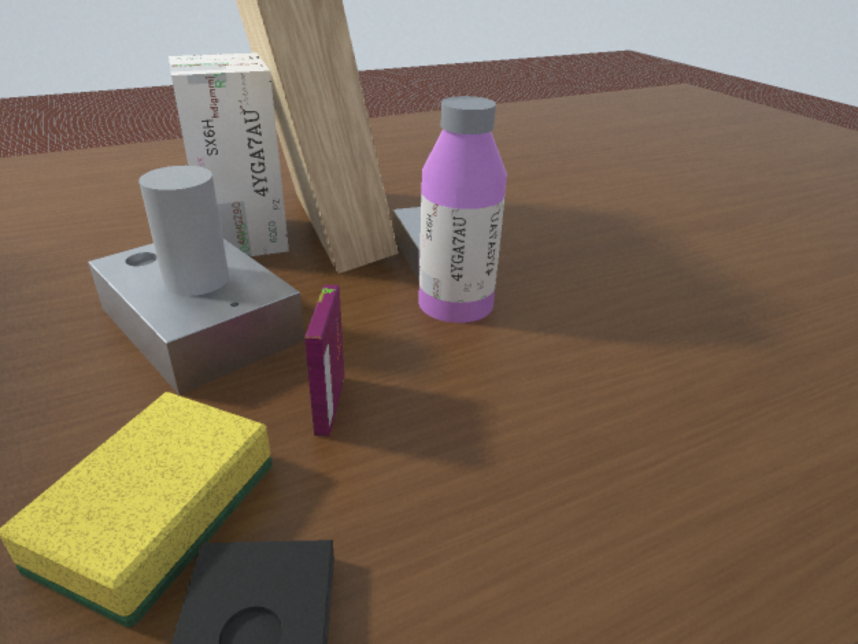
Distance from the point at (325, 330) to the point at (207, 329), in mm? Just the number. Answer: 81
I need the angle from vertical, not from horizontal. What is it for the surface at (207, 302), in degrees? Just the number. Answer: 90
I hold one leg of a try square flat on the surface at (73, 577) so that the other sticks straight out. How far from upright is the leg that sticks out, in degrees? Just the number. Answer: 89
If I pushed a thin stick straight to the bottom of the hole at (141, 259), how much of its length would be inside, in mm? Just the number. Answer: 5
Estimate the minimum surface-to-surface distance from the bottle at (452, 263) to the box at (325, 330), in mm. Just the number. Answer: 81
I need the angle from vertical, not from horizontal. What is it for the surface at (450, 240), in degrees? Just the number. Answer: 0
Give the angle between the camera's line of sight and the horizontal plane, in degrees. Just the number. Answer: 33
